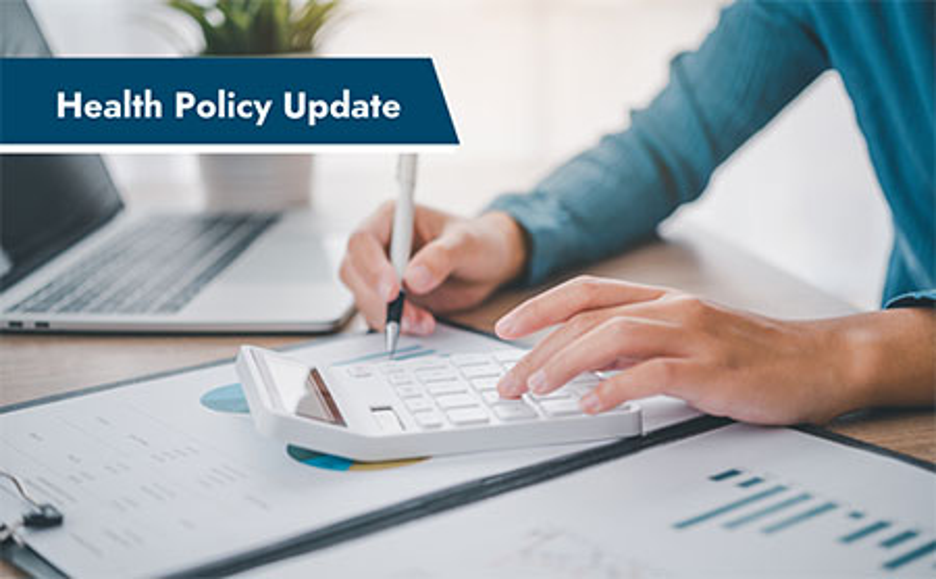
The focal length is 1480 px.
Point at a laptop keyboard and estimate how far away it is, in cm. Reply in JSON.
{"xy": [150, 265], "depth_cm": 91.5}
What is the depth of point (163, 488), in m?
0.618
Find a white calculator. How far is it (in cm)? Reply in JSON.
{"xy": [417, 405], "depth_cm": 66.1}
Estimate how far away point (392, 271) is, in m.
0.785
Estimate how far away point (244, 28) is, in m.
1.071
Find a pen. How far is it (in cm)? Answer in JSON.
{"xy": [400, 242], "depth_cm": 79.0}
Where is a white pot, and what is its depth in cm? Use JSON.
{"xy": [256, 182], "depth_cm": 109.7}
